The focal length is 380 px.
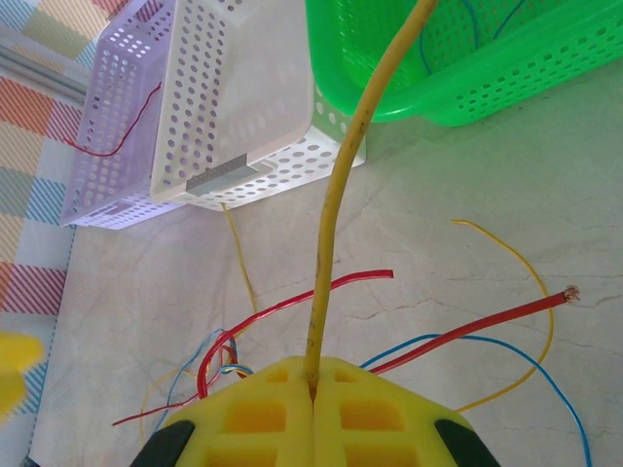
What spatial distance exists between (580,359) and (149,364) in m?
0.43

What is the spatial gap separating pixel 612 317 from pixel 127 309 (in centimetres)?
52.9

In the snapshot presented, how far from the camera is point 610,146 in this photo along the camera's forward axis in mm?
210

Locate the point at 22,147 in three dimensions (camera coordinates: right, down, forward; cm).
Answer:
(-55.2, -17.0, 73.5)

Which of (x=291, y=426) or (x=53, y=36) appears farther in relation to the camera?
(x=53, y=36)

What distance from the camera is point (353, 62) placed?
0.803 feet

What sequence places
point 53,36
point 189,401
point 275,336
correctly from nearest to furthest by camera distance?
point 275,336 → point 189,401 → point 53,36

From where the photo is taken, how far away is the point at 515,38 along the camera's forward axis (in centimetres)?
15.8

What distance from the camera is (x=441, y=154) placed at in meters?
0.28

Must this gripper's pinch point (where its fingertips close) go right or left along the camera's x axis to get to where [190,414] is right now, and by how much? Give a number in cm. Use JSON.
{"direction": "left", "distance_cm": 2.2}

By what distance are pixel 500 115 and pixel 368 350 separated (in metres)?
0.19

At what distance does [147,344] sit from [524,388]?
41.6 centimetres

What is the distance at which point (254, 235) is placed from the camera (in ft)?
1.27

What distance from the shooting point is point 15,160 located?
0.72 meters

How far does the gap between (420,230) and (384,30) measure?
15.4cm

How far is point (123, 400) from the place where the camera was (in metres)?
0.48

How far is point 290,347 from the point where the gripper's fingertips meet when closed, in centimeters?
24.1

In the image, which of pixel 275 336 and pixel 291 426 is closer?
pixel 291 426

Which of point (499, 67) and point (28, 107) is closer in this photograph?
point (499, 67)

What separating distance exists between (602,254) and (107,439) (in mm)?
559

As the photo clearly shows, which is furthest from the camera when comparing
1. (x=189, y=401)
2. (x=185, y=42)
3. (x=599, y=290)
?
(x=185, y=42)

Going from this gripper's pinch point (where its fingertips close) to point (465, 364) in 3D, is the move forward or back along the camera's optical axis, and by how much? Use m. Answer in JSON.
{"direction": "forward", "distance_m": 0.140}

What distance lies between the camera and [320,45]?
0.24 metres

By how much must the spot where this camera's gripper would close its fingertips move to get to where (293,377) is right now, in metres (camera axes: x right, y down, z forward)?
(-0.004, -0.005, -0.013)

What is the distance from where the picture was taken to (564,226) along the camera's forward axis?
8.51 inches

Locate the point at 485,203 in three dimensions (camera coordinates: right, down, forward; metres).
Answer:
(0.116, -0.020, 0.247)

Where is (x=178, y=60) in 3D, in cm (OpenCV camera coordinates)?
(-14.5, -19.7, 43.0)
